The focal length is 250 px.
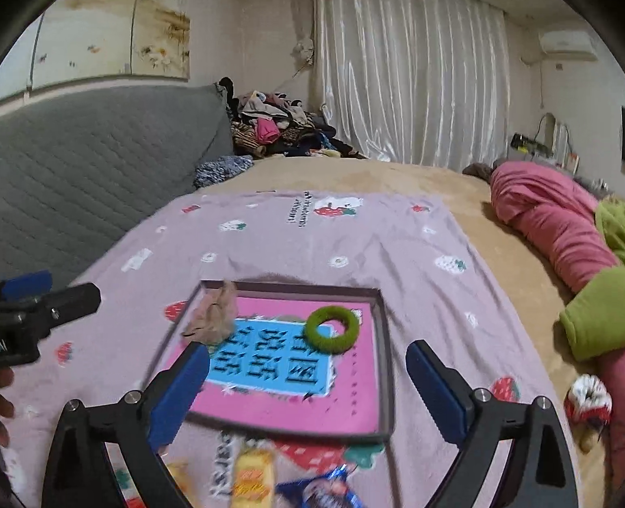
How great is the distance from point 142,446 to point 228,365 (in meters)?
0.278

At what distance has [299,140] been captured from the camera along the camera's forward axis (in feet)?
5.493

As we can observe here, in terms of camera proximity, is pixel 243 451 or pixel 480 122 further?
pixel 480 122

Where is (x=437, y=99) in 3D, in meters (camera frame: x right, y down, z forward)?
(1.250, -1.574, 1.925)

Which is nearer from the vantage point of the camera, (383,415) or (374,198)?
(383,415)

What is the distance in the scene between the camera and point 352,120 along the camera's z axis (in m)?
2.080

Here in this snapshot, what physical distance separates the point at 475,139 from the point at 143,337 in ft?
10.004

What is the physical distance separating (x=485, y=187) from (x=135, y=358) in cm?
152.4

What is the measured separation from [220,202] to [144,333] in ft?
1.808

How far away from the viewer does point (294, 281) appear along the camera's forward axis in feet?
1.388

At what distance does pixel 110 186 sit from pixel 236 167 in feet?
2.253

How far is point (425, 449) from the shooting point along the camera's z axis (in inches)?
7.10

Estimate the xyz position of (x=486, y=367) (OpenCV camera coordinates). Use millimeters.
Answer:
(241, 150, 255)

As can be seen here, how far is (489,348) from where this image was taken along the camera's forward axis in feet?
0.923

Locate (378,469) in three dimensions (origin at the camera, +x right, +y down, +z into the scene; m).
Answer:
(0.068, 0.215, 0.175)

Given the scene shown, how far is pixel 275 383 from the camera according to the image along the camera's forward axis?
0.896 ft

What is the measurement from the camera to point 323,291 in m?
0.389

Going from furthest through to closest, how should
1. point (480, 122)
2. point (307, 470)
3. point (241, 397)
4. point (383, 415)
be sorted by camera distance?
point (480, 122) > point (241, 397) > point (383, 415) > point (307, 470)

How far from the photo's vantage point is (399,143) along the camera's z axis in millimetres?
2181

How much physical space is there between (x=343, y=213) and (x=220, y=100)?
1.354 metres

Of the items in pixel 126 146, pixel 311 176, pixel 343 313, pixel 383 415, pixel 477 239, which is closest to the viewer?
pixel 383 415

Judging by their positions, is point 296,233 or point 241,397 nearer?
point 241,397

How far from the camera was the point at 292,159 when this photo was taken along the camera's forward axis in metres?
1.454
